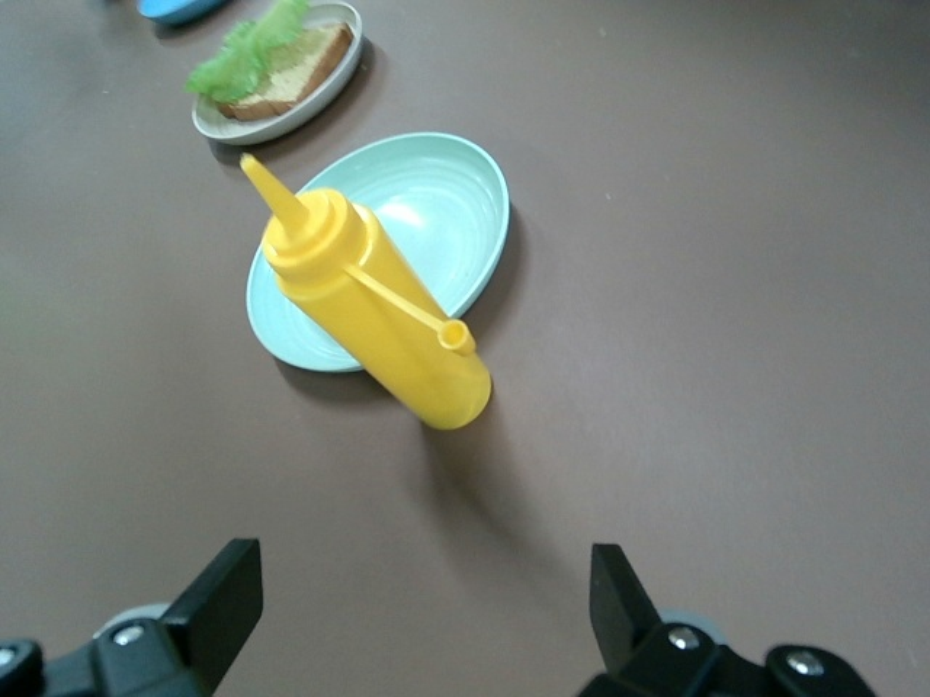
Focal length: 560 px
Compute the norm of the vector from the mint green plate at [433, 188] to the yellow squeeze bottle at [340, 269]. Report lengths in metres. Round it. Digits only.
0.22
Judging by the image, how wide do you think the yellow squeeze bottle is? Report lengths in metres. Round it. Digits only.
0.04
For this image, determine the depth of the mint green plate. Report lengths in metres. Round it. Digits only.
0.41
